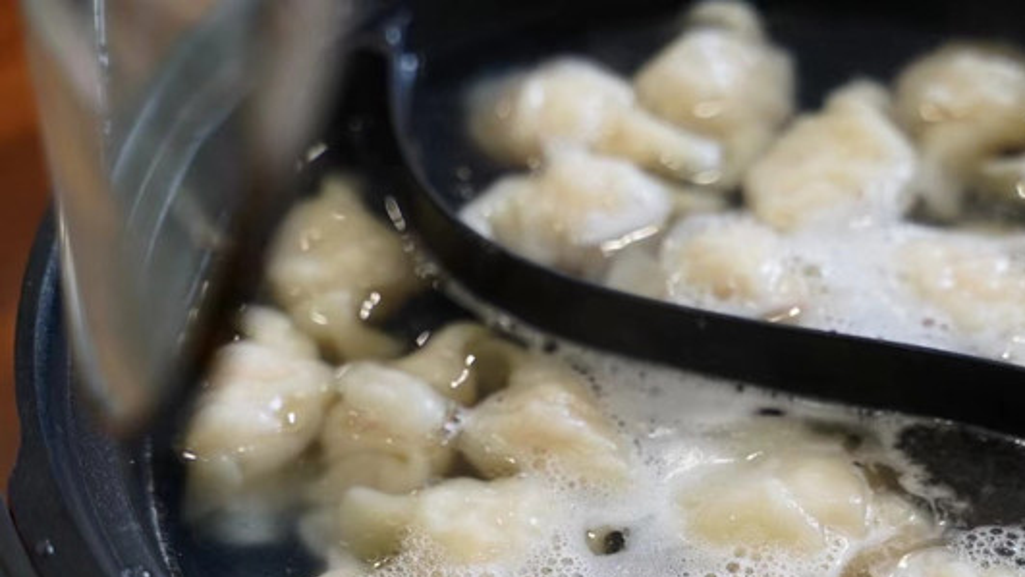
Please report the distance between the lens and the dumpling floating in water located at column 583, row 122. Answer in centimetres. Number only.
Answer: 57.8
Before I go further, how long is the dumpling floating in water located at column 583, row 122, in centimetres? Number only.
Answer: 6.6
